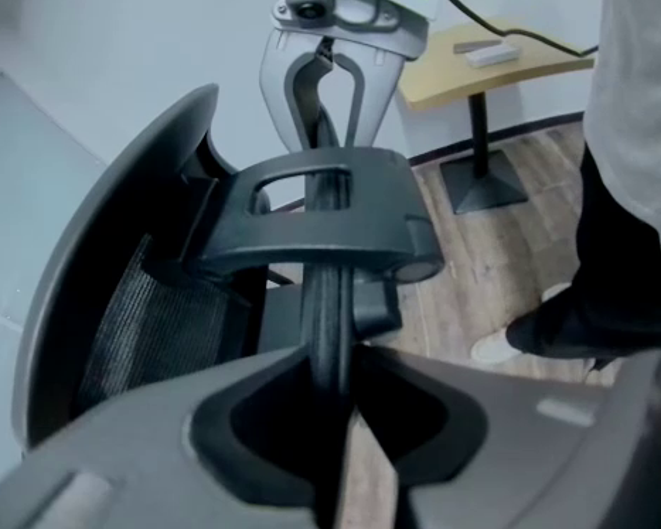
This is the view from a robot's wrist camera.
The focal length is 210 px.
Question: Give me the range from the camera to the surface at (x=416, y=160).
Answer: Approx. 132.4 centimetres

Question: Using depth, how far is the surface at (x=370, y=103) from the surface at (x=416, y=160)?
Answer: Approx. 145.6 centimetres

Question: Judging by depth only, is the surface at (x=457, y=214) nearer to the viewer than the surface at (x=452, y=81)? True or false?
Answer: False

